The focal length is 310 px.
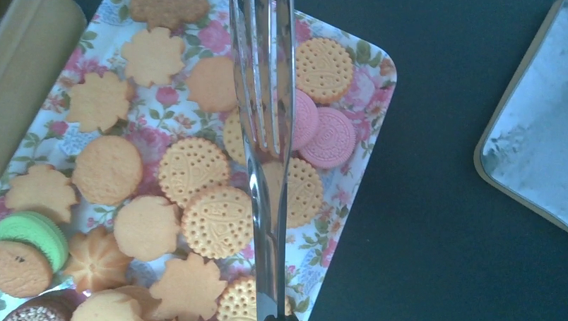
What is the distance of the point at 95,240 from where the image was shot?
0.191 meters

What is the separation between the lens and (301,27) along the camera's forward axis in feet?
0.748

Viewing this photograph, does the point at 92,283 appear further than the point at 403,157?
No

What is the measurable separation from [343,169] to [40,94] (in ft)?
0.695

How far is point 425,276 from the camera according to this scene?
0.221m

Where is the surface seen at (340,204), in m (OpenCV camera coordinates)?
(0.039, 0.031, 0.212)

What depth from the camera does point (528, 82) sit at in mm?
249

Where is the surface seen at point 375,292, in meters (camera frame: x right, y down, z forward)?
(0.064, 0.093, 0.215)

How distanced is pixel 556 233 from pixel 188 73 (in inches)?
11.94

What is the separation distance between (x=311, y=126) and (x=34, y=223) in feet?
0.597

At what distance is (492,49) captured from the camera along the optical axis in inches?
10.01

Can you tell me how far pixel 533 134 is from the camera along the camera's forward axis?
24.4cm

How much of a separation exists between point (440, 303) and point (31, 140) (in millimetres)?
300

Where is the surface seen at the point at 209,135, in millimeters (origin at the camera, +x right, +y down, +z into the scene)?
(-53, -18, 215)

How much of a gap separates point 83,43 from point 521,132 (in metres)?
0.331

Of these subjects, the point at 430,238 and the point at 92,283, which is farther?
the point at 430,238

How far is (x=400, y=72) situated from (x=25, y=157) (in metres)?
0.271

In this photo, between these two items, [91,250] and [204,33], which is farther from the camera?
[204,33]

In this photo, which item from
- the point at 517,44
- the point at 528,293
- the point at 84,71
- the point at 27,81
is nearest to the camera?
the point at 27,81

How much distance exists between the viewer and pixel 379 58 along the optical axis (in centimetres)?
22.9

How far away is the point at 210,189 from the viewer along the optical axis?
19.0cm

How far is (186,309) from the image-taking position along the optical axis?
187mm

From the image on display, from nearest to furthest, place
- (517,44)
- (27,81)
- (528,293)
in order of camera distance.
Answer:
(27,81) → (528,293) → (517,44)
